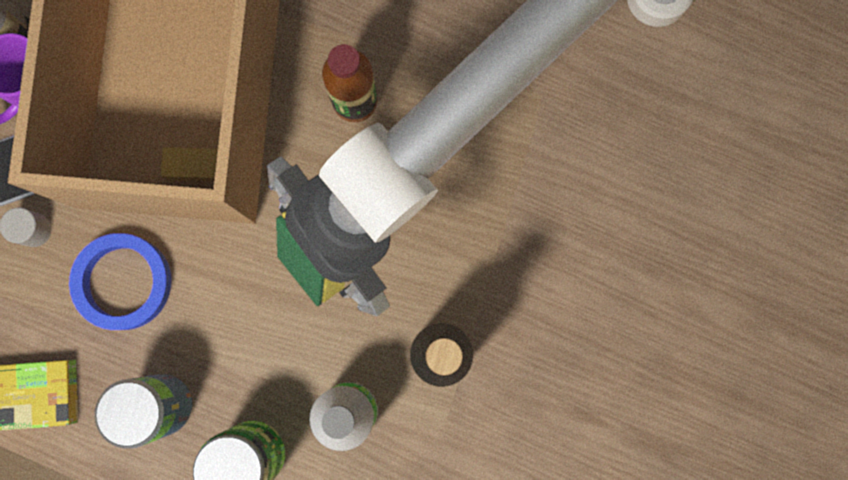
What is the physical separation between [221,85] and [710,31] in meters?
0.554

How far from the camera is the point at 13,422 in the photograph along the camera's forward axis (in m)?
0.983

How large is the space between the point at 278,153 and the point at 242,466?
35.0cm

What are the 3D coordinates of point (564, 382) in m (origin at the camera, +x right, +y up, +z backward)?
(0.153, -0.155, -1.018)

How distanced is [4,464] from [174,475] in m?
0.878

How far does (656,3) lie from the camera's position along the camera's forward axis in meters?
1.026

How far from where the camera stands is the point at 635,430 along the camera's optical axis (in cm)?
101.3

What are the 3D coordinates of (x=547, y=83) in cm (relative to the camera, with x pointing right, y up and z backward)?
(13.9, 17.6, -105.2)

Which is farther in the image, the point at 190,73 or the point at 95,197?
the point at 190,73

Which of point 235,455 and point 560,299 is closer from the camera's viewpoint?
point 235,455

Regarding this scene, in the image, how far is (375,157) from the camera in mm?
584

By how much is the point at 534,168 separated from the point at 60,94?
503 mm

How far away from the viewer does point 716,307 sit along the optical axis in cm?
102.7

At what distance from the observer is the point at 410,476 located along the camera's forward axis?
1.007 m

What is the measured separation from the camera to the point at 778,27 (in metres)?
1.060

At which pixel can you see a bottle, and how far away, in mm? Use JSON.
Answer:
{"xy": [350, 83], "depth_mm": 919}

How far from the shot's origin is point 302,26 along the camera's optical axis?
1058 millimetres
